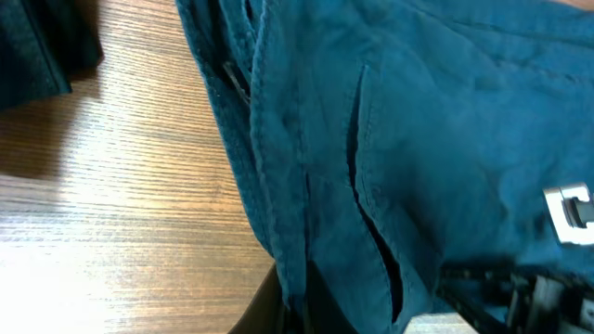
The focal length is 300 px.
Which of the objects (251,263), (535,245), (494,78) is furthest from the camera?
(535,245)

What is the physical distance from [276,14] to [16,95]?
0.142m

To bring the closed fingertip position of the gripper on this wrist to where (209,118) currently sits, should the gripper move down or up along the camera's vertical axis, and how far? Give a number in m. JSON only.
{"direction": "up", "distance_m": 0.066}

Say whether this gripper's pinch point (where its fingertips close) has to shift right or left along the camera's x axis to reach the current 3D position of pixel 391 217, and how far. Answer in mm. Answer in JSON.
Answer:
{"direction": "right", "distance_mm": 71}

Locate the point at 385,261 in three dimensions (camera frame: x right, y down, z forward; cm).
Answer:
(6.4, 6.8, 21.9)

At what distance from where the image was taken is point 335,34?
20.7 cm

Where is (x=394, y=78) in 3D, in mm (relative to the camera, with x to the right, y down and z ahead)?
(72, -67, 223)

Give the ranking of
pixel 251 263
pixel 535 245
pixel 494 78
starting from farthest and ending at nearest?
1. pixel 535 245
2. pixel 494 78
3. pixel 251 263

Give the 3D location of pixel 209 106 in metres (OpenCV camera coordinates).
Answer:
(-0.057, -0.040, 0.194)

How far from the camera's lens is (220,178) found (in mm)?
202

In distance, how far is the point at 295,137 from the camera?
20.3 cm

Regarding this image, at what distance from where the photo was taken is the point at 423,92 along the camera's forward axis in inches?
9.08

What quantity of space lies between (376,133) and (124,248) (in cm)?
18.8

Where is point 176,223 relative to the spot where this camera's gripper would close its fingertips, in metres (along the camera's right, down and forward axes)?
(-0.078, 0.003, 0.102)

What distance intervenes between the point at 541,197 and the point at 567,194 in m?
0.084

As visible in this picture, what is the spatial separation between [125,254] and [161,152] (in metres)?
0.069

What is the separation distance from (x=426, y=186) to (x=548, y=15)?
0.584 feet

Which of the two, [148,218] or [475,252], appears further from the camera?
[475,252]

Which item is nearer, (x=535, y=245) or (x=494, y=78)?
(x=494, y=78)

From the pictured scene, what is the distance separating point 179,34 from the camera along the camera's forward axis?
184 mm

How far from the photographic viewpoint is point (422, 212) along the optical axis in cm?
24.0

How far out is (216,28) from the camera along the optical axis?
182mm

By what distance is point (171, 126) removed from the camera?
189 millimetres

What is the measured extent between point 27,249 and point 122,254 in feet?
0.165

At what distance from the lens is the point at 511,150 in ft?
0.833

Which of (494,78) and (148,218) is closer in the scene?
(148,218)

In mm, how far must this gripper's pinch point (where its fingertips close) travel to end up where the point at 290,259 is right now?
10
